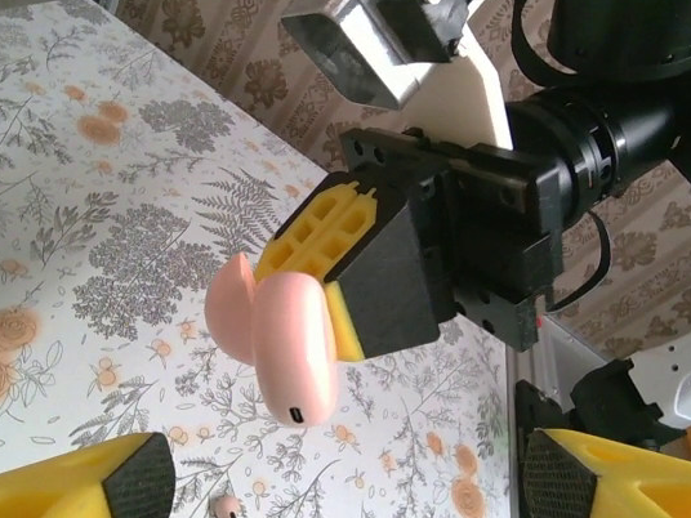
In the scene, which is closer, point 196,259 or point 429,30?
point 429,30

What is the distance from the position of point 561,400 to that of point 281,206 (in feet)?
1.44

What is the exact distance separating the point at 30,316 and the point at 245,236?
220 mm

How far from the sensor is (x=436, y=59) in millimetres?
150

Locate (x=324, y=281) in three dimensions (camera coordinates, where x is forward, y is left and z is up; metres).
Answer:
(0.159, 0.007, -0.007)

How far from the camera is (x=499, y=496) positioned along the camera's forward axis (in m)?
0.48

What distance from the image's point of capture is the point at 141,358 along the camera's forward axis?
0.36 meters

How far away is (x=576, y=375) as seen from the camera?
0.72m

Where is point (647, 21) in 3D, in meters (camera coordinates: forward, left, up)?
(0.169, -0.101, 0.079)

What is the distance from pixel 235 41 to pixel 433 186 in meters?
0.63

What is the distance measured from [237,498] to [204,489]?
2.4 centimetres

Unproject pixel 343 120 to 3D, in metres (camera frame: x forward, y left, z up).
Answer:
(0.721, 0.003, 0.198)

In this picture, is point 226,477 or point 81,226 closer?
point 226,477

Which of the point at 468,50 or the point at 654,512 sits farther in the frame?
the point at 468,50

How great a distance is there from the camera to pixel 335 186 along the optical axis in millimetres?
192

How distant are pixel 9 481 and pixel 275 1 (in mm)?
697

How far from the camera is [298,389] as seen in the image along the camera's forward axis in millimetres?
131

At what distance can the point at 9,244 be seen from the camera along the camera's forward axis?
1.180 feet

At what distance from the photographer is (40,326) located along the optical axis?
333mm

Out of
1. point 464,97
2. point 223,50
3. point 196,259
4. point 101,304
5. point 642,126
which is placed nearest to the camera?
point 464,97

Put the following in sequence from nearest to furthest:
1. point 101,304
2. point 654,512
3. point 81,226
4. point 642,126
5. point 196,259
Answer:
point 654,512
point 642,126
point 101,304
point 81,226
point 196,259

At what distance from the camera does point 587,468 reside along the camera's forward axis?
2.87 inches

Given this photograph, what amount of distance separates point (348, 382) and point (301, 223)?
11.83 inches
